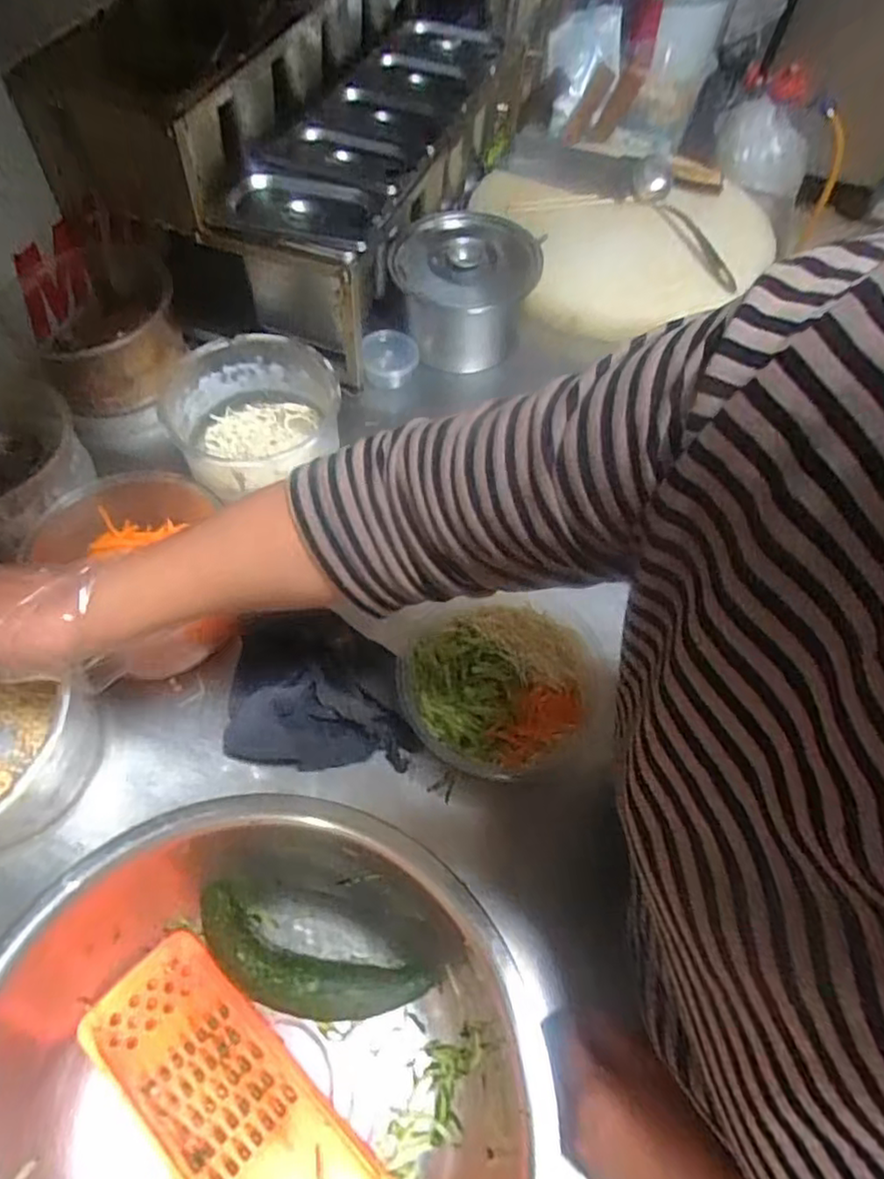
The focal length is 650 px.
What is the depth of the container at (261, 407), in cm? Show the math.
Edge pixels: (178, 449), (332, 367)
Actual size ≈ 18.3 cm
Size in pixels = √((332 − 178)² + (449 − 367)²) = 174 px
Depth = focal length × actual size ÷ size in pixels = 650 × 18.3 ÷ 174 = 68.4 cm
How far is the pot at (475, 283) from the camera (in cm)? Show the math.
Edge pixels: (465, 210), (465, 375)
Actual size ≈ 19.8 cm
Size in pixels = 375 − 210 = 165 px
Depth = focal length × actual size ÷ size in pixels = 650 × 19.8 ÷ 165 = 78.0 cm
